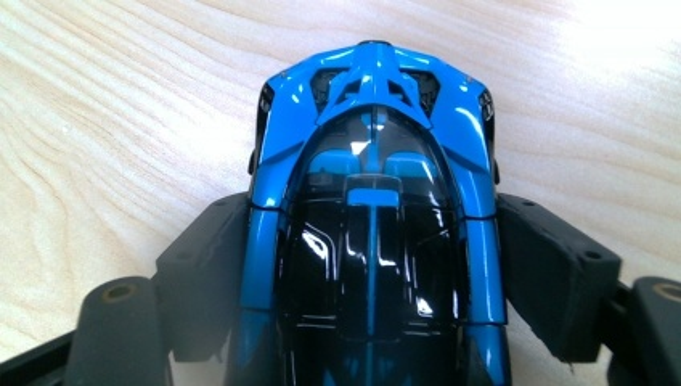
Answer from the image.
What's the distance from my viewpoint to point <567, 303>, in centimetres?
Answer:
6 centimetres
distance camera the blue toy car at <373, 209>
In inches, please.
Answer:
3 inches
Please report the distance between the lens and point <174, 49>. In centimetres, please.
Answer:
14 centimetres
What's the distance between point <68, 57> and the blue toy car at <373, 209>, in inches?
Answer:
6 inches
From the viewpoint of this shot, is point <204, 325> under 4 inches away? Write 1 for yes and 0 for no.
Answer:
1
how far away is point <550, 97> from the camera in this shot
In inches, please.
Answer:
5 inches
